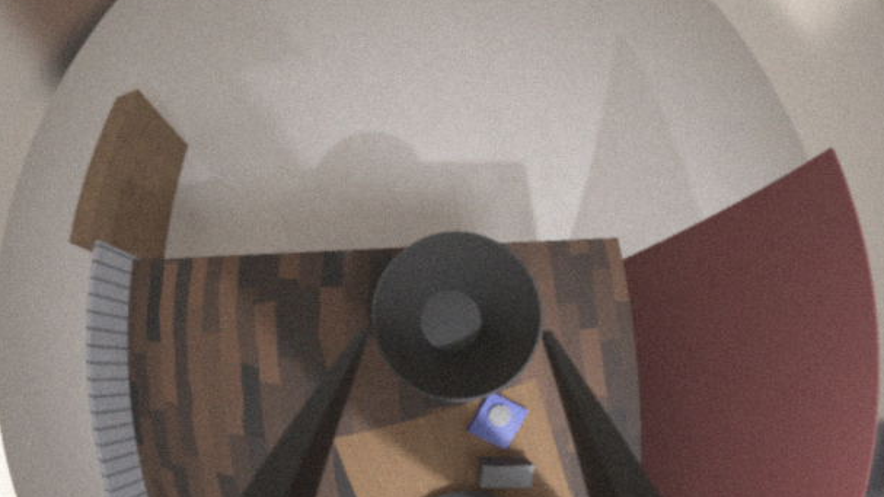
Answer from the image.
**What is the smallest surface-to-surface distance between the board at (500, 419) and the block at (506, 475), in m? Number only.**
0.020

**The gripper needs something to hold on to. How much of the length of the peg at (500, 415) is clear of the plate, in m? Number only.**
0.006

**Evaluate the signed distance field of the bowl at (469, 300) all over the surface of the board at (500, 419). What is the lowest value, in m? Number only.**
0.071

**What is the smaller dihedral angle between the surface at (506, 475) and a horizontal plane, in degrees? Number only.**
0

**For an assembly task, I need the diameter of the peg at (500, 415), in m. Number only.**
0.039

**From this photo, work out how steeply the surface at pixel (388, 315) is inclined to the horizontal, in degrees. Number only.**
63

